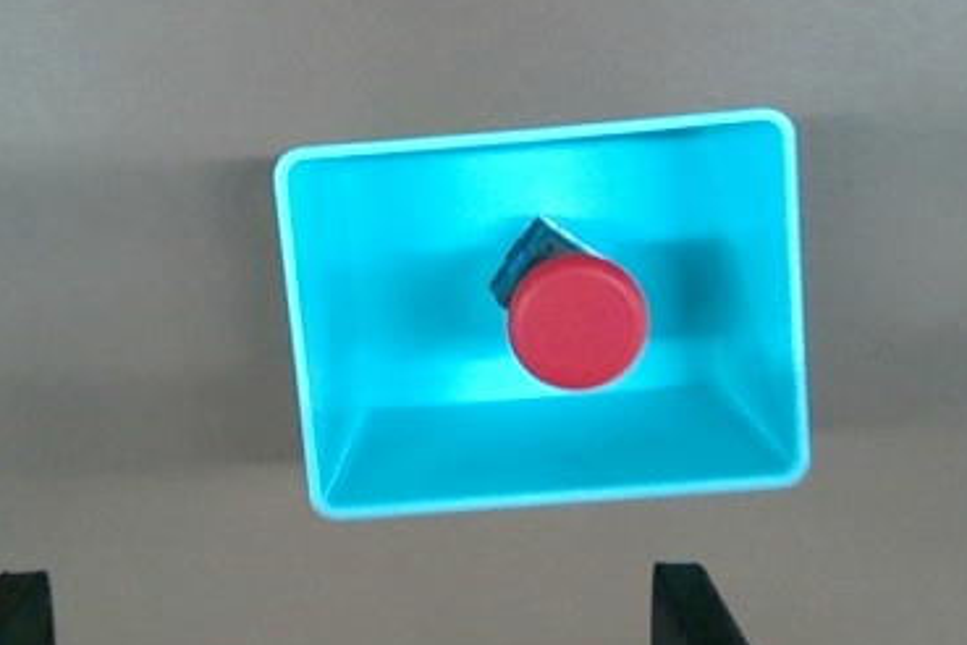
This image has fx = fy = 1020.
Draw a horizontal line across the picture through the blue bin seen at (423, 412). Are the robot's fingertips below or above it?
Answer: below
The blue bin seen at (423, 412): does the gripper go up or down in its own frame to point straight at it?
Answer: down
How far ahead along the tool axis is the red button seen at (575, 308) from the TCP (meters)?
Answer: 0.111 meters
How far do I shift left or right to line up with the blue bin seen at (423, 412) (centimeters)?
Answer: right by 1.0 centimeters
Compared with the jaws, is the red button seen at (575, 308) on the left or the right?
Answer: right
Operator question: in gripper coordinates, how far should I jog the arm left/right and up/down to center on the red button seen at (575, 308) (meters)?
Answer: right by 0.051 meters and up by 0.026 meters
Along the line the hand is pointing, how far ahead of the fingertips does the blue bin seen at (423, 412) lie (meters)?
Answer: 0.198 meters
